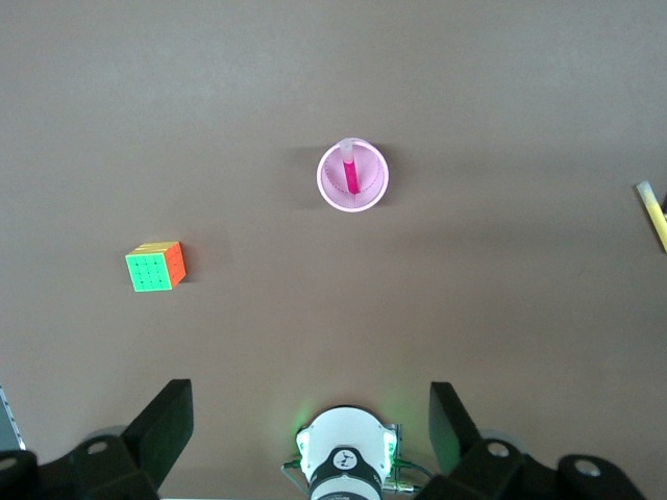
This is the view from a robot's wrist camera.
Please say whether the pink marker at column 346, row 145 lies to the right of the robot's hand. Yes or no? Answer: Yes.
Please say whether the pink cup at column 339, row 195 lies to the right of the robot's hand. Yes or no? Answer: Yes.
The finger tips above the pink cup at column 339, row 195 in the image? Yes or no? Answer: No.
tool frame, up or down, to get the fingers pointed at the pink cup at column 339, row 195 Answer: Up.
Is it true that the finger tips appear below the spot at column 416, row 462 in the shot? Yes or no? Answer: No.
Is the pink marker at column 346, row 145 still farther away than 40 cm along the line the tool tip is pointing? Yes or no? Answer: No.
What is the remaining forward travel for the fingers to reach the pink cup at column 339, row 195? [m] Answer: 0.42 m.
